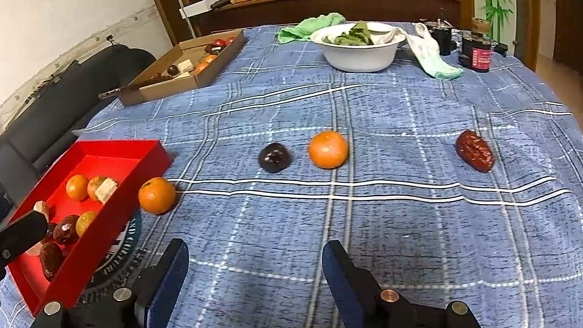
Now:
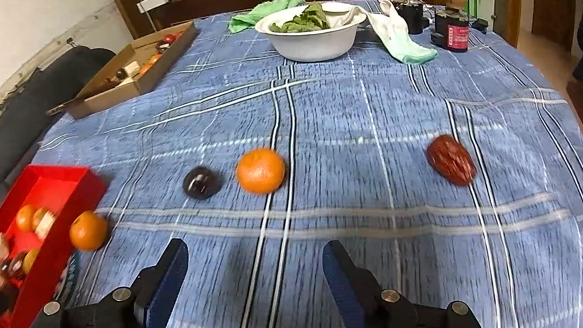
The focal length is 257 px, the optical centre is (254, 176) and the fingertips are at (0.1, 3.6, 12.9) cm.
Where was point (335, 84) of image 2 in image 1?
[383, 89]
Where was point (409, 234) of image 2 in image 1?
[445, 202]
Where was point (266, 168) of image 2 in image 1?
[336, 147]
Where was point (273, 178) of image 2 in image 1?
[341, 155]
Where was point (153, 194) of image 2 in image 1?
[223, 167]
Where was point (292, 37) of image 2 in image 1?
[344, 49]
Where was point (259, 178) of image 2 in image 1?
[329, 155]
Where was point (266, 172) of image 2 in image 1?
[336, 150]
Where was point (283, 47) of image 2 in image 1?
[334, 58]
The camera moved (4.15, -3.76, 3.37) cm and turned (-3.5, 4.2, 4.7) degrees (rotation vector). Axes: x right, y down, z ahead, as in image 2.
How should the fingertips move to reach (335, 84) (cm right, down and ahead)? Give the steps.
Match in image 1: (383, 89)
Lens distortion: too large to triangulate
Estimated depth ≈ 21.3 cm
Right of the camera ≈ 7.3 cm
Down from the camera ≈ -8.3 cm
Offset = (right, down, depth) - fingertips = (7.3, -8.3, 21.3) - (0.1, 3.6, 12.9) = (7.2, -11.9, 8.4) cm
Is that point where the fingertips would close? no
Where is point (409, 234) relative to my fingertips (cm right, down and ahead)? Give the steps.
Match in image 1: (445, 202)
Lens distortion: too large to triangulate
Estimated depth ≈ 13.5 cm
Right of the camera ≈ 9.6 cm
Down from the camera ≈ 3.6 cm
Offset = (right, down, depth) - fingertips = (9.6, 3.6, 13.5) - (0.1, 3.6, 12.9) = (9.5, 0.0, 0.6) cm
Is that point where the fingertips would close? no
